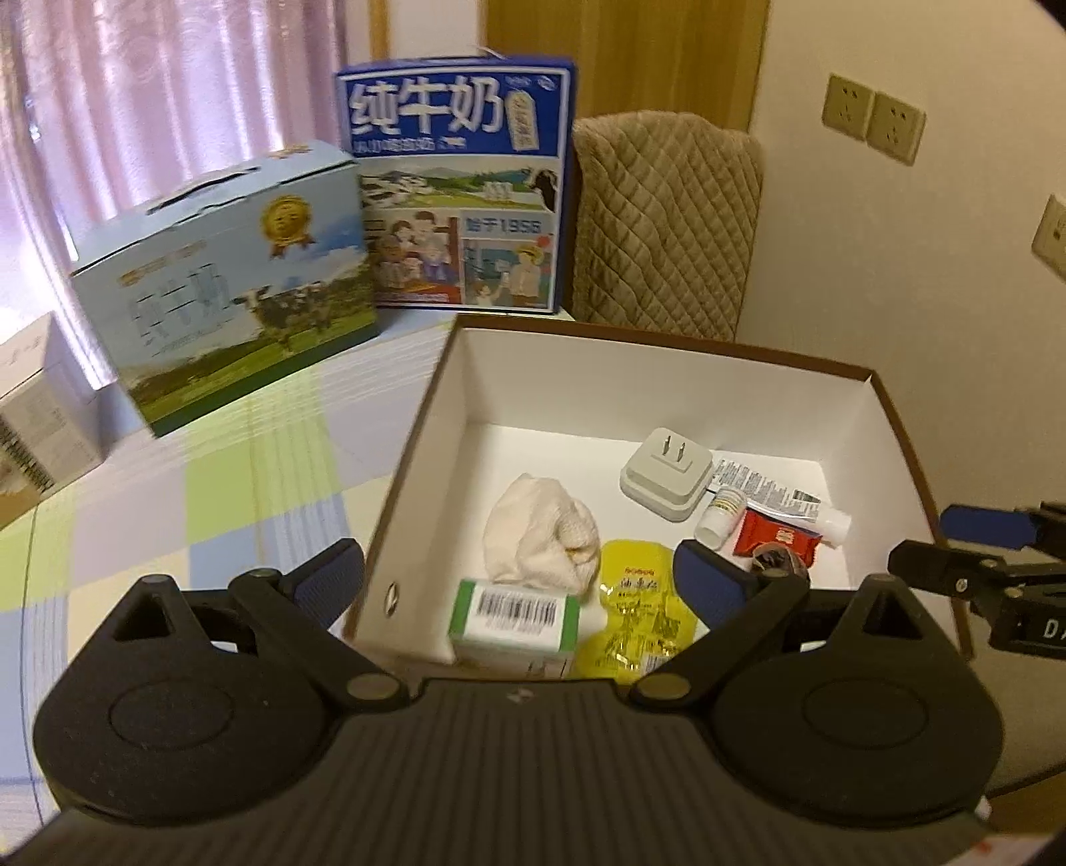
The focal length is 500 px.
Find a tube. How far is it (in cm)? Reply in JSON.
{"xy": [773, 497], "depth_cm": 37.3}
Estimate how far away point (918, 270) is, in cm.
53.1
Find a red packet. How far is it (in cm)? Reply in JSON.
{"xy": [777, 537], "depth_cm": 33.5}
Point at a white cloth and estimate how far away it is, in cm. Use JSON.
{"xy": [540, 533], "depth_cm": 30.2}
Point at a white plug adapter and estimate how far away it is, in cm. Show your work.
Position in the image: (667, 477)
Endpoints: (647, 508), (688, 439)
Apparent size = sqrt((688 - 647)^2 + (508 - 439)^2) = 80 px
Real size: about 6.4 cm
Depth = focal length * real size / apparent size = 500 * 6.4 / 80 = 40.0 cm
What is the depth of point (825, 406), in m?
0.36
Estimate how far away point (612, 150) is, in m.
0.55
